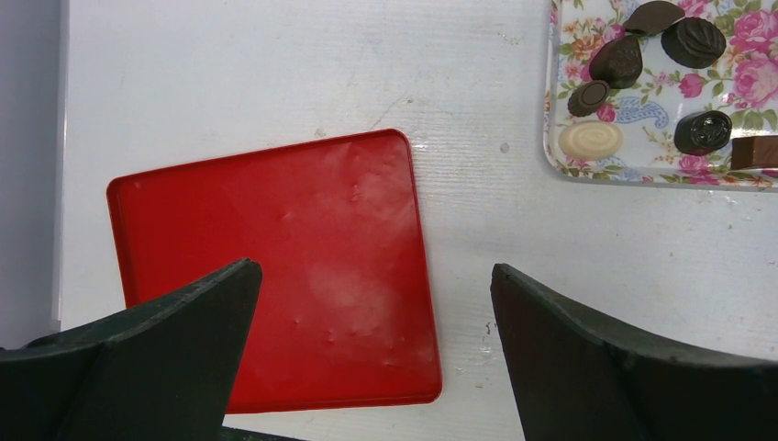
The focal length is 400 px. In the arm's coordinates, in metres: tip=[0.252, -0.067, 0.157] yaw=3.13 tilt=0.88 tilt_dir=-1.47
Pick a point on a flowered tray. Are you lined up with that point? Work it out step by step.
Flowered tray: pixel (733, 87)
Spot straight below the gripper: (409, 246)
Offset right in the picture ≈ 0.211 m
Offset up in the picture ≈ 0.105 m
Picture right, in the arm's axes = (cos(yaw), sin(yaw)) = (cos(3.13), sin(3.13)) = (-1.000, 0.012)
Picture up, in the arm's axes = (-sin(yaw), cos(yaw)) = (-0.012, -1.000)
Move = offset right × picture right + offset up × picture up = 0.211 × (-1.000, 0.012) + 0.105 × (-0.012, -1.000) = (-0.212, -0.102) m
Goal = tip + move = (0.252, -0.067) + (-0.212, -0.102) = (0.040, -0.169) m
Distance to move = √((-0.212)² + (-0.102)²) = 0.235 m
Lined up (within 0.02 m)? 0.235 ≥ 0.02, so no
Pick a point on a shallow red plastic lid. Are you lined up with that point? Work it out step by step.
Shallow red plastic lid: pixel (306, 207)
Spot straight below the gripper: (409, 246)
Offset right in the picture ≈ -0.079 m
Offset up in the picture ≈ 0.029 m
Picture right, in the arm's axes = (cos(yaw), sin(yaw)) = (cos(3.13), sin(3.13)) = (-1.000, 0.012)
Picture up, in the arm's axes = (-sin(yaw), cos(yaw)) = (-0.012, -1.000)
Move = offset right × picture right + offset up × picture up = -0.079 × (-1.000, 0.012) + 0.029 × (-0.012, -1.000) = (0.079, -0.030) m
Goal = tip + move = (0.252, -0.067) + (0.079, -0.030) = (0.331, -0.097) m
Distance to move = √(0.079² + (-0.030)²) = 0.085 m
Lined up (within 0.02 m)? 0.085 ≥ 0.02, so no
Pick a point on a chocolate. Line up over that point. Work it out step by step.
Chocolate: pixel (693, 39)
Spot straight below the gripper: (409, 246)
Offset right in the picture ≈ 0.180 m
Offset up in the picture ≈ 0.133 m
Picture right, in the arm's axes = (cos(yaw), sin(yaw)) = (cos(3.13), sin(3.13)) = (-1.000, 0.012)
Picture up, in the arm's axes = (-sin(yaw), cos(yaw)) = (-0.012, -1.000)
Move = offset right × picture right + offset up × picture up = 0.180 × (-1.000, 0.012) + 0.133 × (-0.012, -1.000) = (-0.182, -0.131) m
Goal = tip + move = (0.252, -0.067) + (-0.182, -0.131) = (0.070, -0.198) m
Distance to move = √((-0.182)² + (-0.131)²) = 0.224 m
Already lined up (within 0.02 m)? 0.224 ≥ 0.02, so no
